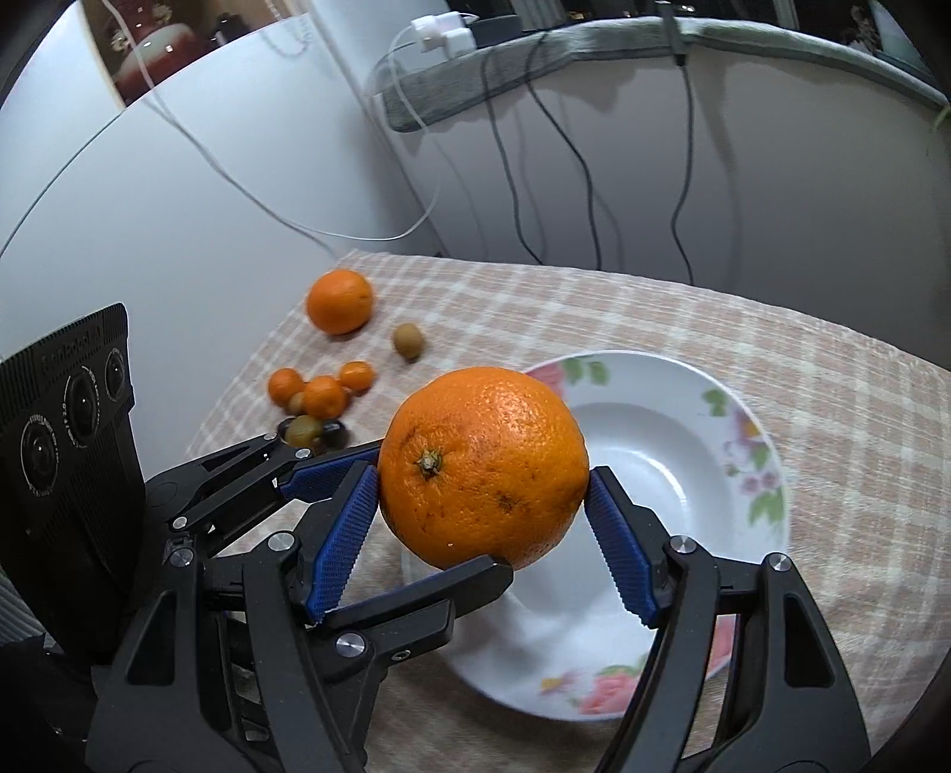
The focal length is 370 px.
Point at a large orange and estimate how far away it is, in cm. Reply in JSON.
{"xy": [483, 457], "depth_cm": 9.7}
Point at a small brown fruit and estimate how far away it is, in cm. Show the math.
Location: (408, 339)
Edge pixels: (398, 326), (418, 356)
Size in the image = √((418 − 398)² + (356 − 326)²) = 36 px
Real size ≈ 2.9 cm
Distance = focal length × real size ÷ size in the image = 370 × 2.9 ÷ 36 = 29.8 cm
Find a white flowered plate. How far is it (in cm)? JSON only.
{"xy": [556, 650], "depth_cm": 12.4}
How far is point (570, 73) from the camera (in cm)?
27.9
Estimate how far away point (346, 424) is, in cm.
28.0
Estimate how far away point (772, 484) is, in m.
0.12
